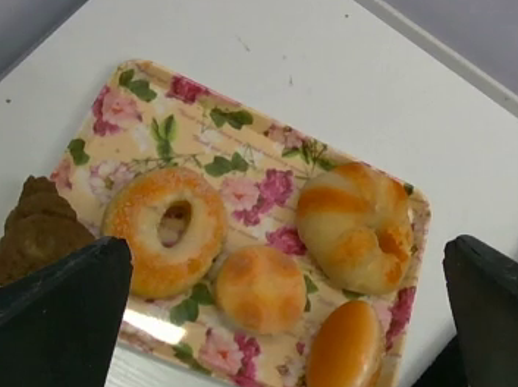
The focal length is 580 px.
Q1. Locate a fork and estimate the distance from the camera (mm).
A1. Can't see any fork.

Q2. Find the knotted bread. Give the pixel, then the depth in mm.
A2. x=355, y=226, 439 mm

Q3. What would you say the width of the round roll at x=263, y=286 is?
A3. Roughly 65 mm.

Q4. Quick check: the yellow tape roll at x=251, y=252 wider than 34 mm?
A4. Not in view.

